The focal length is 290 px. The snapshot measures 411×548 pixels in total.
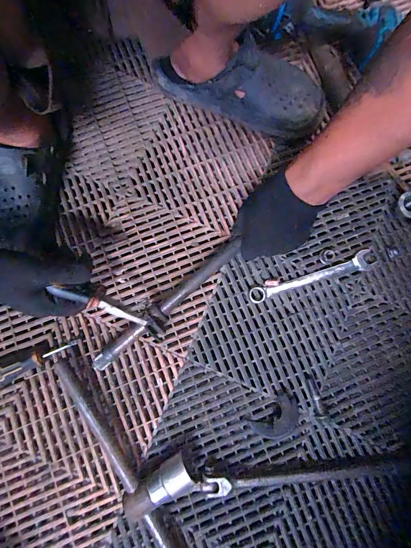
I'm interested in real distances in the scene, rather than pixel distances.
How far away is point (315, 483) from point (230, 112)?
0.574 m

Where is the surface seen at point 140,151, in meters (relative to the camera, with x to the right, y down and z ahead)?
(-0.110, -0.207, 0.495)

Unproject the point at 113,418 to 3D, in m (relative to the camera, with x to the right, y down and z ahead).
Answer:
(-0.133, 0.207, 0.418)

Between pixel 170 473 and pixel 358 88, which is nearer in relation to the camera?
pixel 358 88

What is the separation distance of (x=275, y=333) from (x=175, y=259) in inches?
7.54

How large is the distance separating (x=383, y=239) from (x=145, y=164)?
0.406 metres

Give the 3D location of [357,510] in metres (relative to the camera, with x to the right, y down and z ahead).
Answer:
(0.212, 0.330, 0.406)

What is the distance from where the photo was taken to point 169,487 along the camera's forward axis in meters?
0.365

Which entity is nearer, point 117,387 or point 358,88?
point 358,88

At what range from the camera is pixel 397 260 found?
0.461m

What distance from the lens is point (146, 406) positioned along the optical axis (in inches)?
16.62

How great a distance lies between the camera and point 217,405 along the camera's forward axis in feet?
1.408

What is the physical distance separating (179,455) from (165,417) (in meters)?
0.055

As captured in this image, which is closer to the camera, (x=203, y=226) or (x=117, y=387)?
(x=117, y=387)

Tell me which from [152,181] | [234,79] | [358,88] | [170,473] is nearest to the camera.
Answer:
[358,88]

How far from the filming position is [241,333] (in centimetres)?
44.5

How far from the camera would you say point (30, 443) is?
1.337 ft

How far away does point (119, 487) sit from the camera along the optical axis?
406 mm

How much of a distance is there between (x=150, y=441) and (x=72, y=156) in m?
0.468

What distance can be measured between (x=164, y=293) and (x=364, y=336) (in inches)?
12.45

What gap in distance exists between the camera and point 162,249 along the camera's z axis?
0.464m

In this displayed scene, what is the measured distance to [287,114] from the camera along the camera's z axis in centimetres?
44.3

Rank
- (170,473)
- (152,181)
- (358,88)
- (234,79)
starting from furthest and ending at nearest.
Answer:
1. (152,181)
2. (234,79)
3. (170,473)
4. (358,88)
